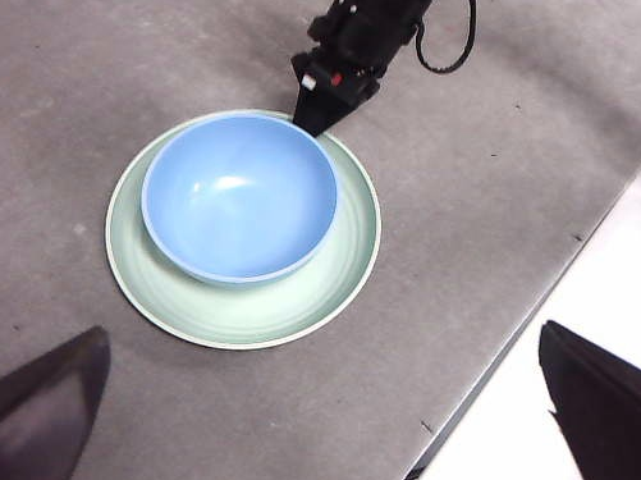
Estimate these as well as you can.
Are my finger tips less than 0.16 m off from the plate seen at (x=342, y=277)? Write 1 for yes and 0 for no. 0
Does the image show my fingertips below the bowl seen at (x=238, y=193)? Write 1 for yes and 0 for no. 1.
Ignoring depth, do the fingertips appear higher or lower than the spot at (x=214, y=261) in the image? Lower.
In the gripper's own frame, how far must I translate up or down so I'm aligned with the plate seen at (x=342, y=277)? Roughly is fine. Down 0.14 m.
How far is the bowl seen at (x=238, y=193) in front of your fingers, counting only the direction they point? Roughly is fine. 0.34 m.
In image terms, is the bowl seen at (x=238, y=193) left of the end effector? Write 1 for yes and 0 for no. 1
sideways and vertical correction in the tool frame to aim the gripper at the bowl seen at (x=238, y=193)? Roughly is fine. Left 0.07 m, down 0.09 m.
